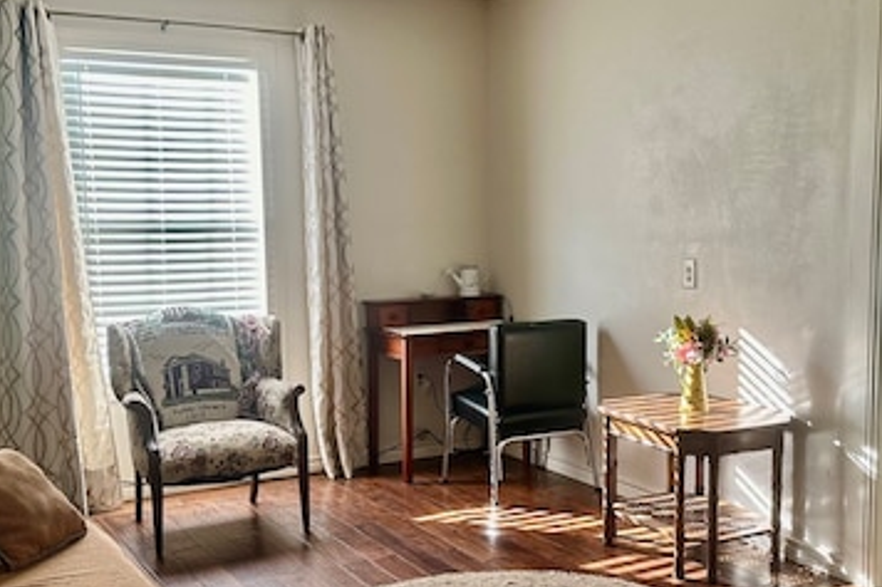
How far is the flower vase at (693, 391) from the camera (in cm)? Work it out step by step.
Edge pixels: (694, 362), (694, 413)
Real size ≈ 20.7 cm
Size in the image = 413 - 362 = 51 px
Focal length ≈ 1040 px
Depth = focal length · real size / size in the image = 1040 · 20.7 / 51 = 422.1 cm
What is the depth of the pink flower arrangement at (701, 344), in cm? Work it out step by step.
Edge pixels: (658, 341), (734, 341)
Real size ≈ 31.0 cm
Size in the image = 734 - 658 = 76 px
Depth = focal length · real size / size in the image = 1040 · 31.0 / 76 = 424.2 cm
